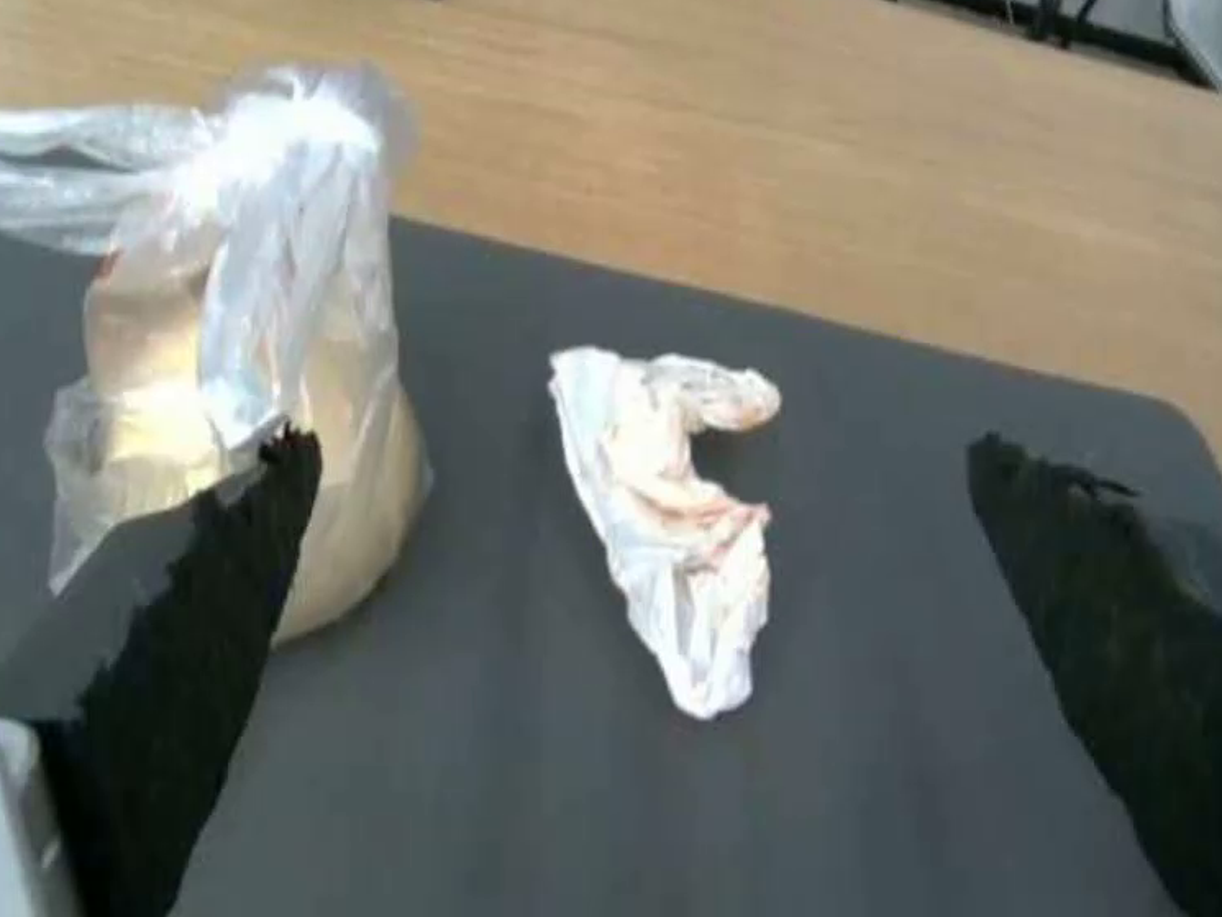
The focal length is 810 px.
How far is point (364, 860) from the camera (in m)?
0.18
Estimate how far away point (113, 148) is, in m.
0.16
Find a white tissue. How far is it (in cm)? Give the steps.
Position in the image: (683, 545)
Opposite edges: (650, 649), (667, 357)
Apparent size = √((667 − 650)² + (649 − 357)²) = 292 px
Real size ≈ 8.2 cm
Depth = focal length × real size / apparent size = 810 × 8.2 / 292 = 22.7 cm
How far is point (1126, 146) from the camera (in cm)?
47.4
